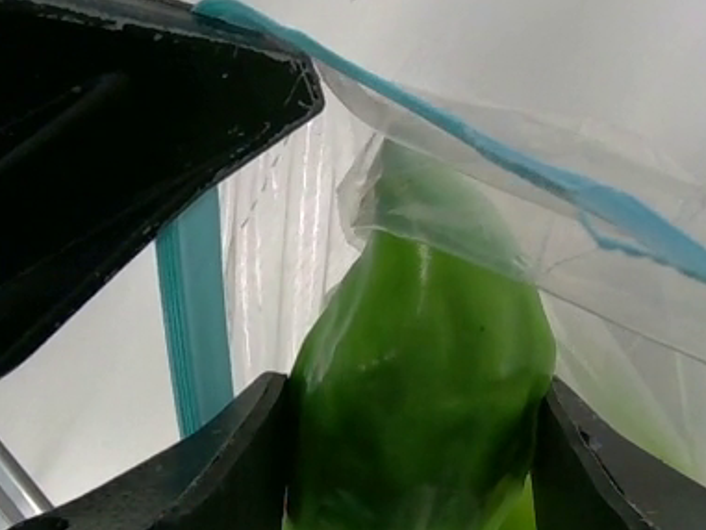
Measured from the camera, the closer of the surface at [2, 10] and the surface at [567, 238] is the surface at [2, 10].
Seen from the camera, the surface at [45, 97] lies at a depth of 10.6cm.
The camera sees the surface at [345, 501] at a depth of 12.1cm.
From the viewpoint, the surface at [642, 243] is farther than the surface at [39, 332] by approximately 13.3cm.
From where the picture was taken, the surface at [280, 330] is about 31.0cm away.
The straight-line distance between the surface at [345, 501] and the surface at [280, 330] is 19.1cm.
